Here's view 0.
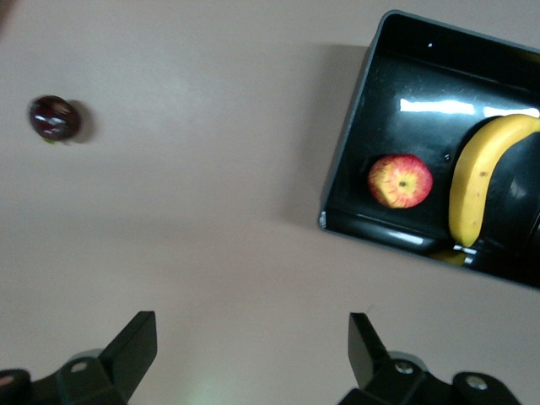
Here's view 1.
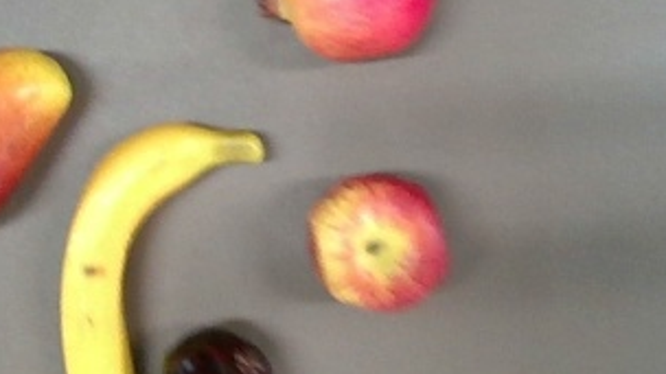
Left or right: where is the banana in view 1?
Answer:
Left
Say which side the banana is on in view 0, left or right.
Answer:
Right
